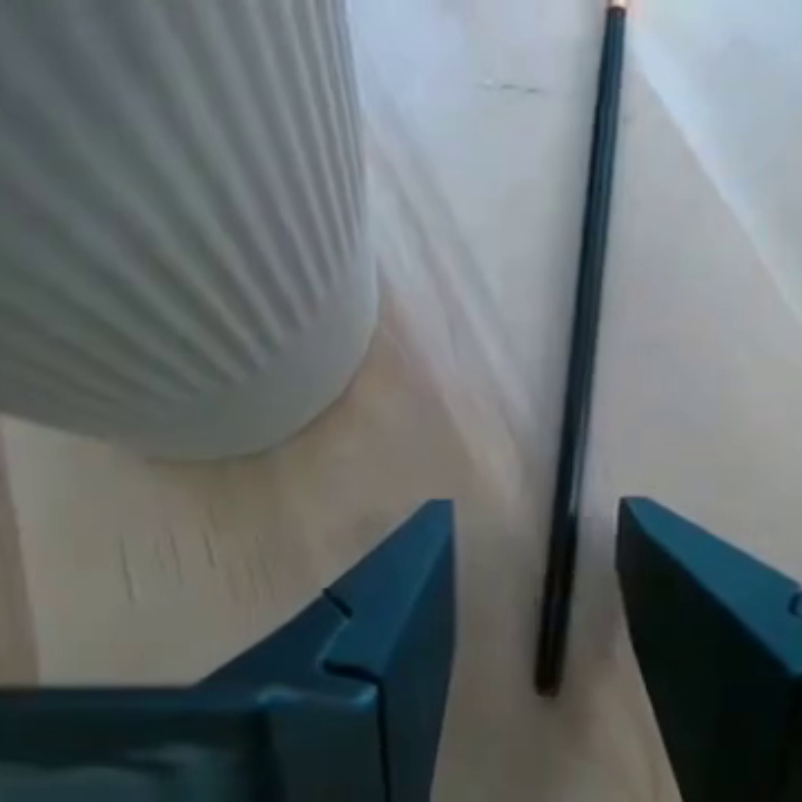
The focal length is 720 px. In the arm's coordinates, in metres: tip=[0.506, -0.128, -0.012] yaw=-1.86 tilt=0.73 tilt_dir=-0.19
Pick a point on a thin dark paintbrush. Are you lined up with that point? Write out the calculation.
Thin dark paintbrush: pixel (582, 335)
Where the gripper would land if lowered vertically: (550, 523)
Gap right in the image ≈ 0.006 m
Gap up in the image ≈ 0.026 m
Image right, in the arm's axes = (cos(yaw), sin(yaw)) = (cos(-1.86), sin(-1.86)) = (-0.285, -0.958)
Image up, in the arm's axes = (-sin(yaw), cos(yaw)) = (0.958, -0.285)
Move = gap right × image right + gap up × image up = 0.006 × (-0.285, -0.958) + 0.026 × (0.958, -0.285) = (0.023, -0.013) m
Target = tip + move = (0.506, -0.128) + (0.023, -0.013) = (0.529, -0.141) m
Distance to move = √(0.023² + (-0.013)²) = 0.026 m
Lined up (within 0.02 m)? 0.026 ≥ 0.02, so no
